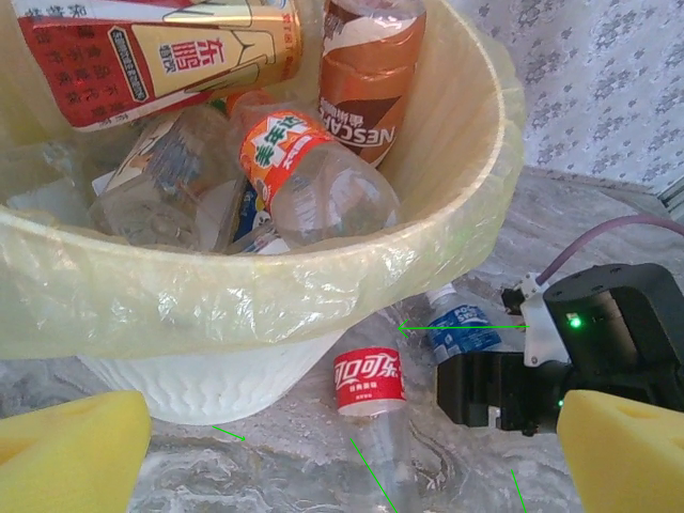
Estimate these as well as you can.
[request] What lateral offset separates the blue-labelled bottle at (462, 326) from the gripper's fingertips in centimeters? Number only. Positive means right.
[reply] 10.9
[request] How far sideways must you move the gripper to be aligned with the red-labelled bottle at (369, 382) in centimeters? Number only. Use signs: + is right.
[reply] 1.5
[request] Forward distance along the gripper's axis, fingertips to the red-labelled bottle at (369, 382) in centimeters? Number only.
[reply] 21.2
